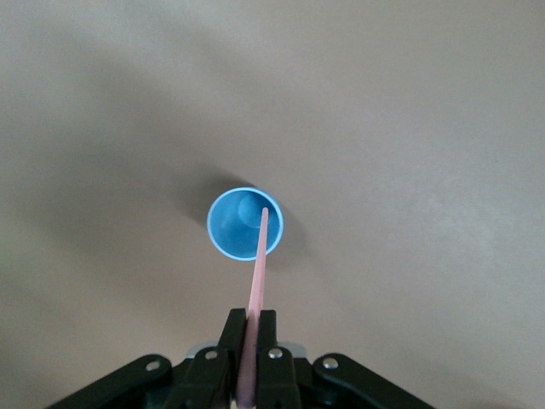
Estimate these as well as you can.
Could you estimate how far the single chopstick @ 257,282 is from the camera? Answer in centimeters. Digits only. 18.4
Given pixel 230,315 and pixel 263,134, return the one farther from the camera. pixel 263,134
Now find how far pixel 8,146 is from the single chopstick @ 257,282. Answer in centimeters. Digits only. 47.4
